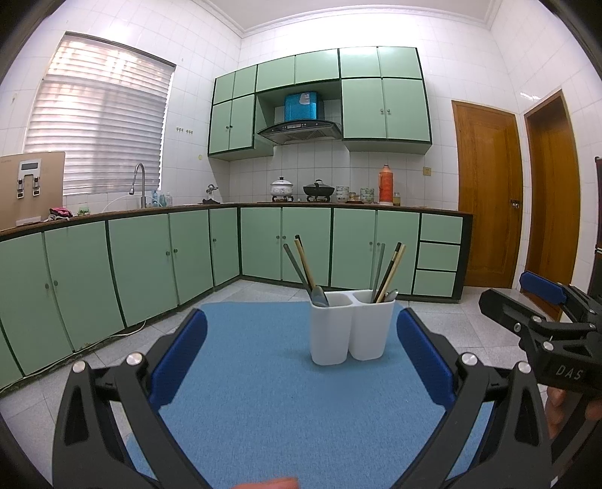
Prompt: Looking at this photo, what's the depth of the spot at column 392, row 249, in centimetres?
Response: 177.9cm.

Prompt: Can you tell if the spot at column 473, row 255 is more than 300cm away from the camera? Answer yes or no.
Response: no

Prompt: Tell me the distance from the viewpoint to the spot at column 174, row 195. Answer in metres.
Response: The spot at column 174, row 195 sits about 2.003m away.

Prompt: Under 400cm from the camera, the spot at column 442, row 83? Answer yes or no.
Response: yes

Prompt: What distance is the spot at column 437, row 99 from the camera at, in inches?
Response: Depth: 71.0in.

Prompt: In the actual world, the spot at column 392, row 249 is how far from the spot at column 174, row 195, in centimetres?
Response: About 207.3cm.

